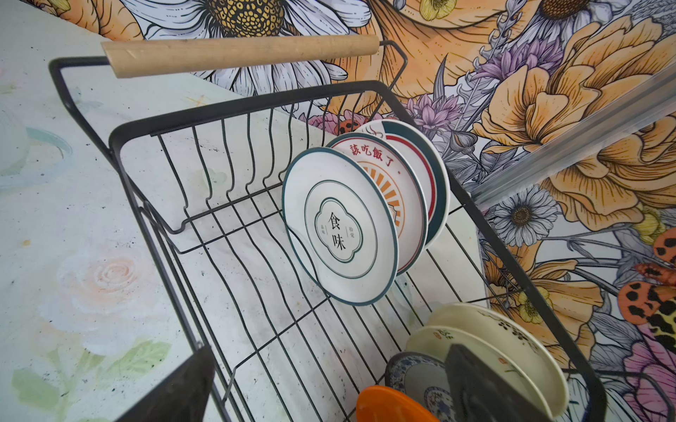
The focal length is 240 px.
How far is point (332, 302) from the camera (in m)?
0.340
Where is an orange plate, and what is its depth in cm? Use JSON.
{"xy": [387, 405], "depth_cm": 23.7}
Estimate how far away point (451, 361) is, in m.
0.084
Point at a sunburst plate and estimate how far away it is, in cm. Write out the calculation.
Location: (399, 183)
Edges: (355, 130), (421, 251)
Size in the image = sqrt((421 - 355)**2 + (251 - 130)**2) = 138 px
Physical size ~ 14.6 cm
Depth = focal length * physical size / size in the image = 240 * 14.6 / 138 = 25.4 cm
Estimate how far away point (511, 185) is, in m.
0.512
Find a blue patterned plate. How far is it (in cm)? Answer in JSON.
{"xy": [416, 376], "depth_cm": 28.0}
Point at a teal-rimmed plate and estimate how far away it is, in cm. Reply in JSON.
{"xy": [340, 226], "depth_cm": 28.0}
